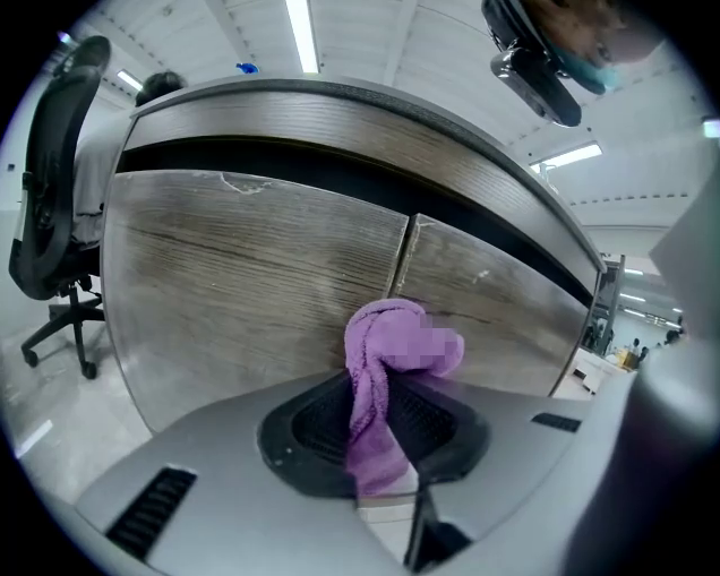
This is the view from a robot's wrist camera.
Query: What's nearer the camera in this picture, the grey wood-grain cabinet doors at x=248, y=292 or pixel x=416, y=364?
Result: Pixel x=416, y=364
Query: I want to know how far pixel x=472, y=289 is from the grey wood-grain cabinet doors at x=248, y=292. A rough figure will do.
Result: About 0.18 m
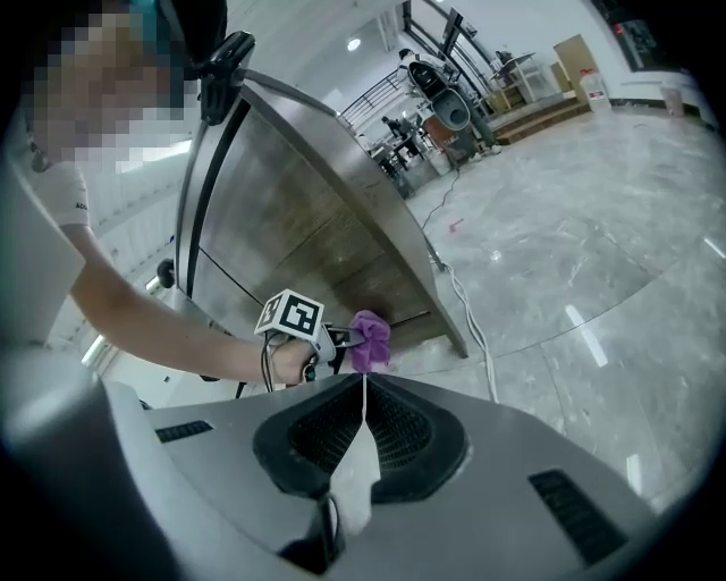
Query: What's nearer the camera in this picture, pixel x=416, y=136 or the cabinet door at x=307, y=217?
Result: The cabinet door at x=307, y=217
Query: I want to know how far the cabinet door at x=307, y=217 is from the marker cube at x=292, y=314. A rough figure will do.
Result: About 0.15 m
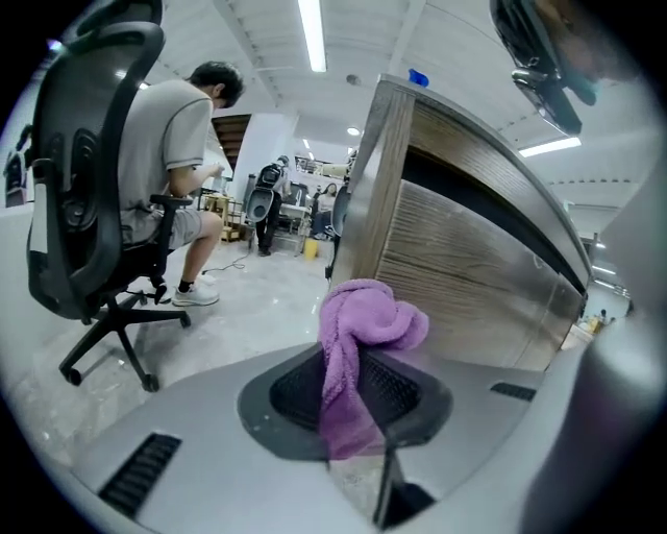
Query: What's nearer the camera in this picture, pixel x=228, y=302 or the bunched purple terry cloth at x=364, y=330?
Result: The bunched purple terry cloth at x=364, y=330
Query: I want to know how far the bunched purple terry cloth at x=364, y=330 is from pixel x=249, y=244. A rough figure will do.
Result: About 2.65 m
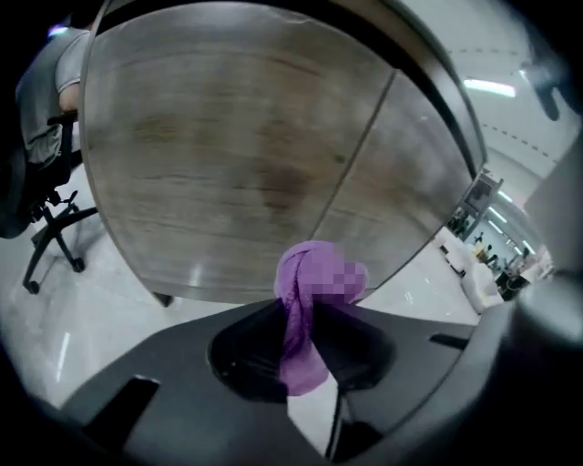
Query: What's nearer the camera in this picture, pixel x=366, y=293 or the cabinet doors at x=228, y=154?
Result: The cabinet doors at x=228, y=154
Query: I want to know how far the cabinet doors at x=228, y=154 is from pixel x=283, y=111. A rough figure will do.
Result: About 0.07 m
